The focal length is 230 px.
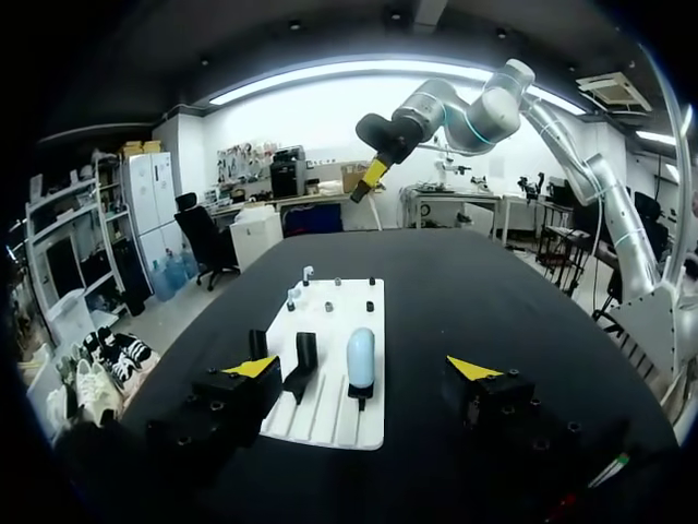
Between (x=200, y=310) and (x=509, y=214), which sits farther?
(x=509, y=214)

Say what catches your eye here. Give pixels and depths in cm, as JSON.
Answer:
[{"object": "case", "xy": [360, 358], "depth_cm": 17.8}]

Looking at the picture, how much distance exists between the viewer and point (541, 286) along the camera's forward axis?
0.36 m

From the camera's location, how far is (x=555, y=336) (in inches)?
9.20

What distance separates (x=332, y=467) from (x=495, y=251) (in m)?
0.60

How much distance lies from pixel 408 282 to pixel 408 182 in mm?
2810

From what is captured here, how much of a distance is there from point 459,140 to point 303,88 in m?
3.27

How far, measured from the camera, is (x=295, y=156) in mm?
2472

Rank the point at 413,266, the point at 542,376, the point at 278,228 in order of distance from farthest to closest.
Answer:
the point at 278,228
the point at 413,266
the point at 542,376

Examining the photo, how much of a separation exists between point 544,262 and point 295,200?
3062 millimetres

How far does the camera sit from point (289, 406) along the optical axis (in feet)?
0.60

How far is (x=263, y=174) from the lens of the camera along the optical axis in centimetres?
287.6

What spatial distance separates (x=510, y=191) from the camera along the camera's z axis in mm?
2637

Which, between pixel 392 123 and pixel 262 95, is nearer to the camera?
pixel 392 123

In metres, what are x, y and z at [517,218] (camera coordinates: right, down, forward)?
(2.430, -0.895, 3.013)

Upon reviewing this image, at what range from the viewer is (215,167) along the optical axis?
286.5 cm

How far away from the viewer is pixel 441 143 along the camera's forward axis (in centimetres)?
247.1

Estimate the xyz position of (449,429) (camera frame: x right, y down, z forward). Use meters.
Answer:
(0.074, 0.135, 0.158)
